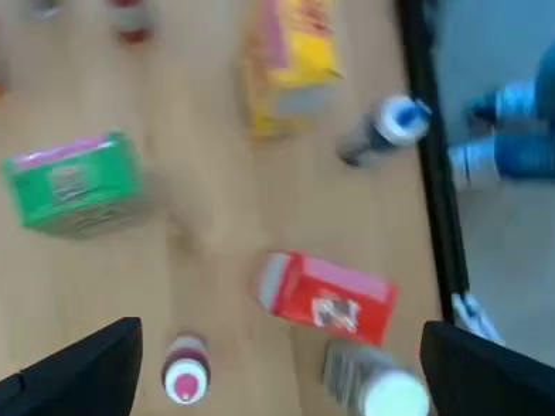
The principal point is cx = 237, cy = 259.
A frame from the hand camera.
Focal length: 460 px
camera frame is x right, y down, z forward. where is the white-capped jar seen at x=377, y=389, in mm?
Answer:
91, 85, 298
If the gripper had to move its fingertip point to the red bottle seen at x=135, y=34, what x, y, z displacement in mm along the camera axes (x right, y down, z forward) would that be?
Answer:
-94, -202, 261
